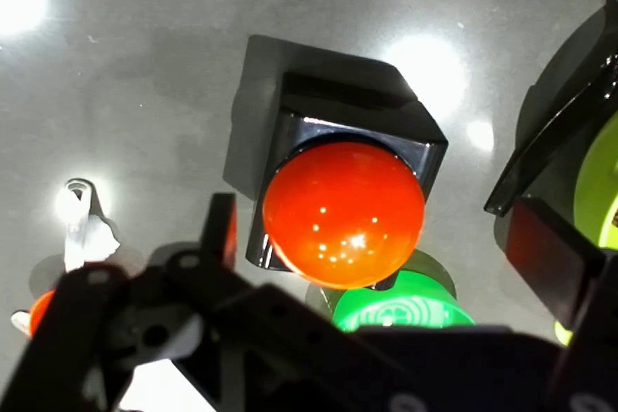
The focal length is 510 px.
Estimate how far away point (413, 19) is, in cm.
32.4
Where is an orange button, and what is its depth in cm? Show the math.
Position in the image: (344, 195)
Opposite edges: (270, 239), (420, 189)
Span in pixels = √((420 - 270)² + (239 - 189)²) = 158 px
Actual span ≈ 8.5 cm
Distance from the camera = focal length · actual span / span in pixels = 510 · 8.5 / 158 = 27.4 cm
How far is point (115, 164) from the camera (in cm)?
38.4
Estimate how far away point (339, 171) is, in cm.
26.1
